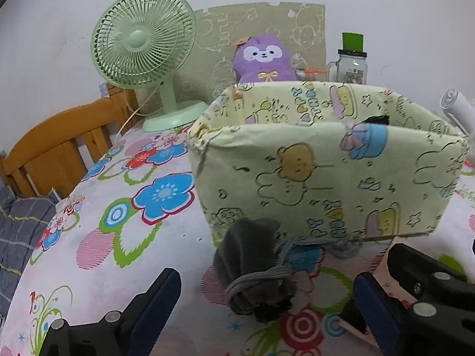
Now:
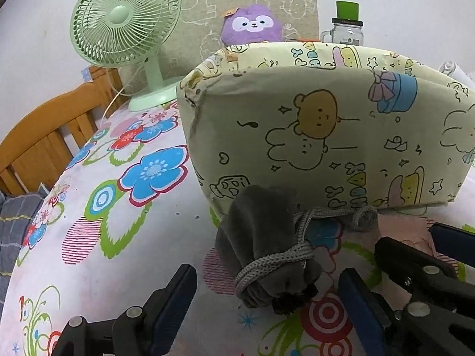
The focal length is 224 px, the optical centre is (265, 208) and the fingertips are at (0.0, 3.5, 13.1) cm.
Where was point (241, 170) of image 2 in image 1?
[236, 203]
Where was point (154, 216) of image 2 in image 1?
[163, 235]
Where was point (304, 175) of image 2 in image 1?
[288, 209]
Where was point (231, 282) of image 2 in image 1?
[223, 294]
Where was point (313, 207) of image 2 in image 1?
[296, 235]
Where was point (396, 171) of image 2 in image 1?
[371, 207]
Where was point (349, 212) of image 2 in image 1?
[330, 240]
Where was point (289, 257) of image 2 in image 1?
[268, 275]
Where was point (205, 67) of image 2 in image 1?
[212, 111]
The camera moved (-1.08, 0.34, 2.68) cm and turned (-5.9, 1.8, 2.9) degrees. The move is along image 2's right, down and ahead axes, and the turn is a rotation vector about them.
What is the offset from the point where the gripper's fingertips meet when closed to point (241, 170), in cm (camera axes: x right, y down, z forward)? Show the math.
Match in image 1: (236, 203)
Lens distortion: small
Without the rotation = (236, 203) rotated by (5.9, -1.8, -2.9) degrees = (228, 181)
Disparity in x = 228 - 241 = -13 px
Pixels from centre = 228 - 265 = -37 px
Depth = (focal length * move right - pixels from centre * move ahead) / disparity = (224 * (-1.08) - (-37) * 2.68) / (-13) = (-241.92 - (-99.16)) / (-13) = -142.76 / (-13) = 11.0 cm
Right of the camera = (x - centre x) * depth / focal length = (241 - 265) * 11.0 / 224 = -1.2 cm
Down from the camera = (y - centre y) * depth / focal length = (170 - 208) * 11.0 / 224 = -1.9 cm
Offset = (right, down, depth) - fingertips = (-1.2, -1.9, 11.0) - (0.0, 3.5, 13.1) = (-1.2, -5.4, -2.1) cm
Between the fingers? no
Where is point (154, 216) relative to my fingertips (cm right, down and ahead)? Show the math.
Match in image 1: (163, 235)
Lens distortion: too large to triangulate
Estimated depth ≈ 16.9 cm
Right of the camera ≈ -9.2 cm
Down from the camera ≈ 0.7 cm
Offset = (right, down, depth) - fingertips = (-9.2, 0.7, 16.9) - (0.0, 3.5, 13.1) = (-9.2, -2.8, 3.8) cm
Between the fingers? no
